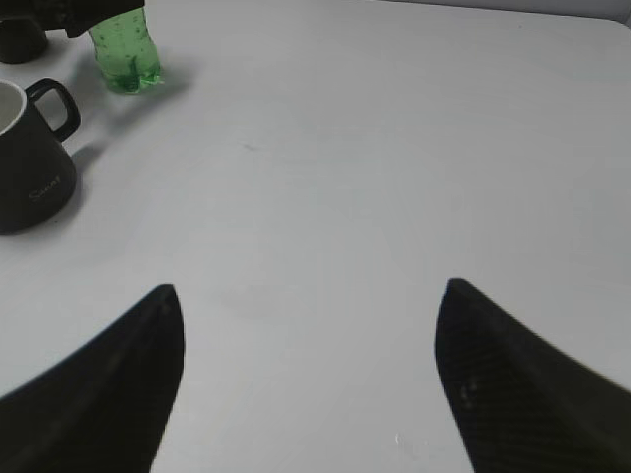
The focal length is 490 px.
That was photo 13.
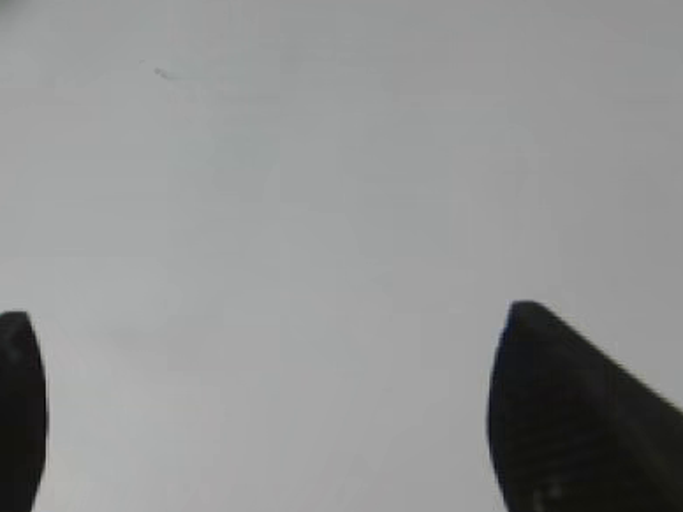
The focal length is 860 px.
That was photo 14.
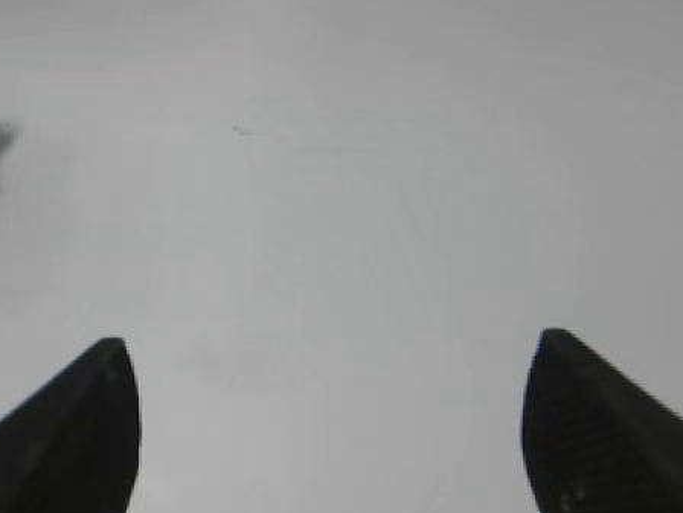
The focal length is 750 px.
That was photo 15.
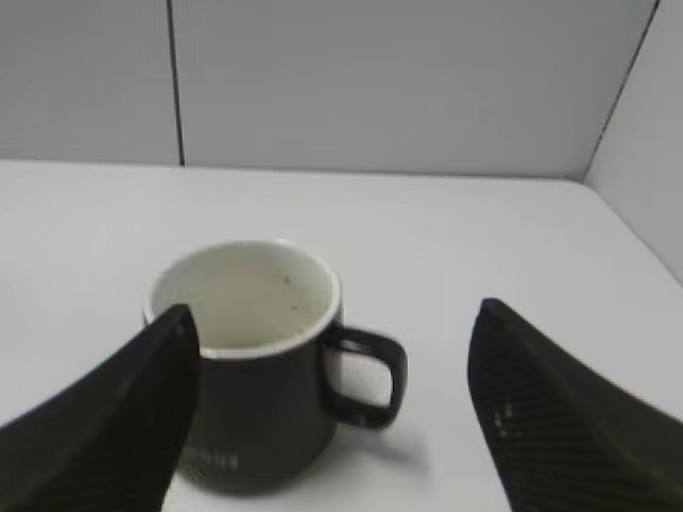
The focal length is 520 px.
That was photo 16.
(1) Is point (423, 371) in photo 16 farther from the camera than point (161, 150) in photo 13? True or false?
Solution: False.
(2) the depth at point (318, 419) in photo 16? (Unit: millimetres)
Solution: 227 millimeters.
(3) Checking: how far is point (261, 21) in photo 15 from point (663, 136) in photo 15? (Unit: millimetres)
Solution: 277 millimeters.
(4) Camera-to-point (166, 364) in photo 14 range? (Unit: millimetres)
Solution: 351 millimeters.
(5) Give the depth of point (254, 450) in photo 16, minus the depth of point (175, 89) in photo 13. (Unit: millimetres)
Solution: -295 millimeters.
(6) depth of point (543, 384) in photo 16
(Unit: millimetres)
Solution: 87 millimeters.
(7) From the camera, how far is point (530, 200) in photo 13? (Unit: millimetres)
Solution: 416 millimeters.
